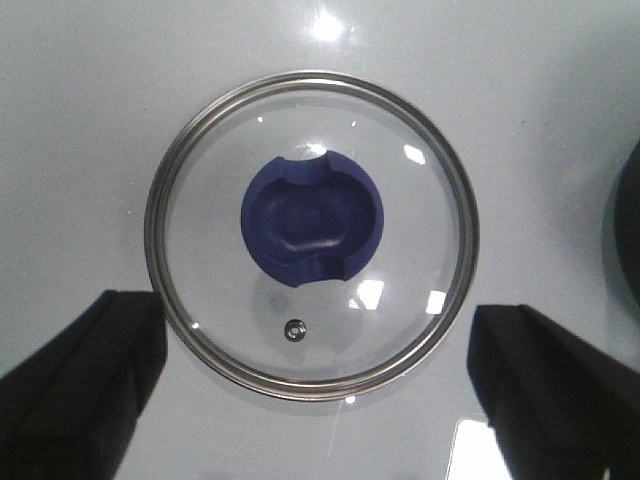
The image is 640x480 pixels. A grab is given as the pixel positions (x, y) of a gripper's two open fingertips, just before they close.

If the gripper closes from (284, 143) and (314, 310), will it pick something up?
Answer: Yes

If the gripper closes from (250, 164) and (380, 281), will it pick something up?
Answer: Yes

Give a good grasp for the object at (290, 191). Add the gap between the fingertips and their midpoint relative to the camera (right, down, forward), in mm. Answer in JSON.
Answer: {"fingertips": [[226, 229], [399, 218]], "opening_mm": 83, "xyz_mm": [-3, 2, 237]}

